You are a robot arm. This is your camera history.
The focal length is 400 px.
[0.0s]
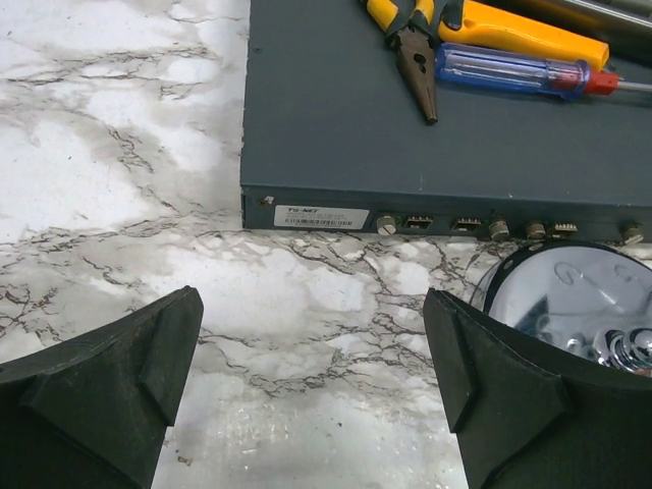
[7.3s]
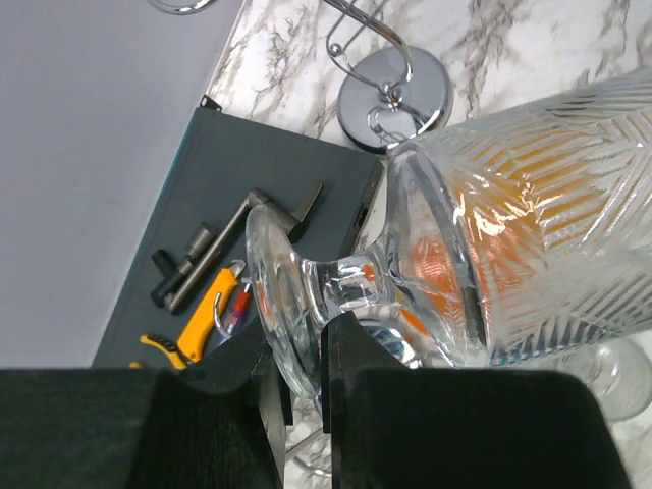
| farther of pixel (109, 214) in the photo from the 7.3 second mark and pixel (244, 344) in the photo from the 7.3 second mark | pixel (109, 214) in the photo from the 7.3 second mark |
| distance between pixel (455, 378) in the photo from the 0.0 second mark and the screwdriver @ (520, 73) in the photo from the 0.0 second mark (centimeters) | 20.7 |
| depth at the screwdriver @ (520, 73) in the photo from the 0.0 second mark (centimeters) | 24.2 |
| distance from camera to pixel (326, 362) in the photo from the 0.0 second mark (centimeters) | 19.8 |
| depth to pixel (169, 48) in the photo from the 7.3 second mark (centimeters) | 56.0 |
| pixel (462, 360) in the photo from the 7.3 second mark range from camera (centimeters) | 9.4 |
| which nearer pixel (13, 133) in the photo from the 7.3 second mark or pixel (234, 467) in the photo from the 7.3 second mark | pixel (234, 467) in the photo from the 7.3 second mark |
